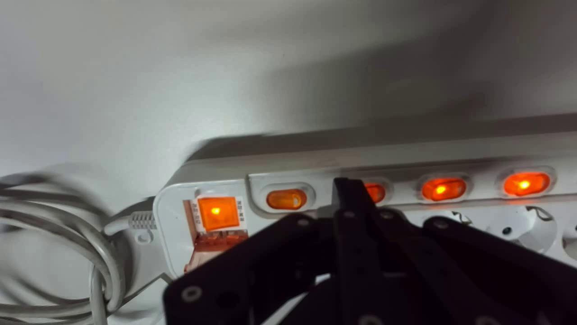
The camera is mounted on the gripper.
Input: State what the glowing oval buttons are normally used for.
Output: Turning individual sockets on or off
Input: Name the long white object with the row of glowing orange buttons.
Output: A power strip
Input: i need the depth for the spot at pixel (417, 50)
Answer in cm.
Output: It's about 18.6 centimetres away.
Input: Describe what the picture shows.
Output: A black robot gripper is held over a white power strip with lit orange switches and a coiled grey cable on a pale surface.
Input: From the camera's viewpoint, is the spot at pixel (89, 253) closer in than the square end switch @ (219, 213)? Return a boolean.
Output: false
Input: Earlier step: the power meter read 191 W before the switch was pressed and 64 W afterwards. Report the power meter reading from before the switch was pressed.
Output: The power meter read 191 W before the switch was pressed.
